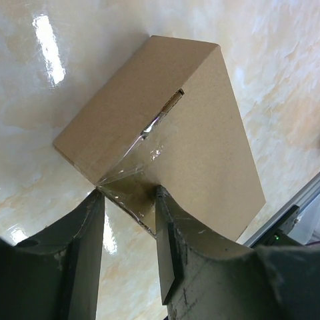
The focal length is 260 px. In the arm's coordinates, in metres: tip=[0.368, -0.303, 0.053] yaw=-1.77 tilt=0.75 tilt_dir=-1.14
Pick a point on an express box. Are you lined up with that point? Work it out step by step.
Express box: at (176, 134)
Going straight down, the gripper lands at: (128, 193)
Error right in the picture ≈ 0.022 m
Error up in the picture ≈ 0.035 m
Picture right, in the arm's axes = (cos(yaw), sin(yaw)) = (cos(-1.77), sin(-1.77)) = (-0.198, -0.980)
Picture up, in the arm's axes = (-sin(yaw), cos(yaw)) = (0.980, -0.198)
Move = error right × picture right + error up × picture up = 0.022 × (-0.198, -0.980) + 0.035 × (0.980, -0.198) = (0.030, -0.028) m
Goal = tip + move = (0.368, -0.303) + (0.030, -0.028) = (0.398, -0.331) m
Length of the move = √(0.030² + (-0.028)²) = 0.041 m
Lined up (within 0.02 m)? 0.041 ≥ 0.02, so no
